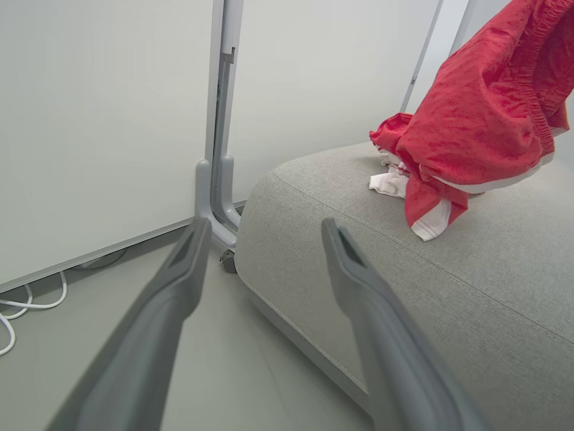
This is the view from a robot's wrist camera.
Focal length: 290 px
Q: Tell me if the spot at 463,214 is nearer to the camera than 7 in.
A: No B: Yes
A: A
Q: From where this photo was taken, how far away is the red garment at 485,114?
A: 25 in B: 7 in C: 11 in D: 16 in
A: C
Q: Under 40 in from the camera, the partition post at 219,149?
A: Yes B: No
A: A
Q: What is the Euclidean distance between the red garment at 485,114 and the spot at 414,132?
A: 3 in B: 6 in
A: A
